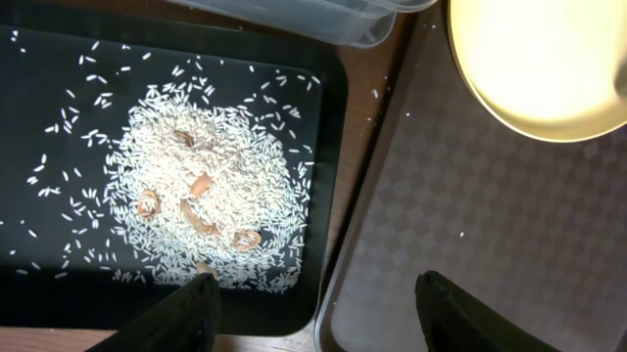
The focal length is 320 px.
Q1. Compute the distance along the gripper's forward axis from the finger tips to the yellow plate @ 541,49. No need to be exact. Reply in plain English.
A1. The forward offset of the yellow plate from the gripper's fingertips along the approach axis is 7 inches.

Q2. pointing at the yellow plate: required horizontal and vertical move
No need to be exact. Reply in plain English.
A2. In the wrist camera view, aligning the jaws with the yellow plate takes a move of 7 inches to the right and 2 inches up.

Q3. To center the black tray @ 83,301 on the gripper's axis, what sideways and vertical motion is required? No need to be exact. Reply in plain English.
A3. The in-plane displacement between the gripper axis and the black tray @ 83,301 amounts to 6 inches to the left and 4 inches down.

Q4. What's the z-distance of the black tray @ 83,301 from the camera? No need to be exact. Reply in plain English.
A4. From the lens, the black tray @ 83,301 is about 9 inches away.

